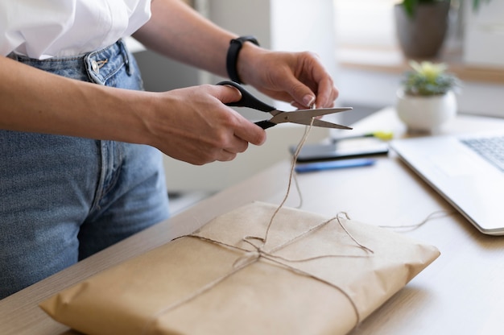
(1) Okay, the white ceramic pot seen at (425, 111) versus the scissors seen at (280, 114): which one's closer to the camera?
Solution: the scissors
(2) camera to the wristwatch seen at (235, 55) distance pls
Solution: approx. 132.2 cm
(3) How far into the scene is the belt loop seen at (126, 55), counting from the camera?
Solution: approx. 126.1 cm
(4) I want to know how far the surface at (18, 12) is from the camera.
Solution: approx. 106.9 cm
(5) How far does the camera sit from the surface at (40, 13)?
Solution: approx. 108.3 cm
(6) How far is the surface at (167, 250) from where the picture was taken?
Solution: approx. 105.9 cm
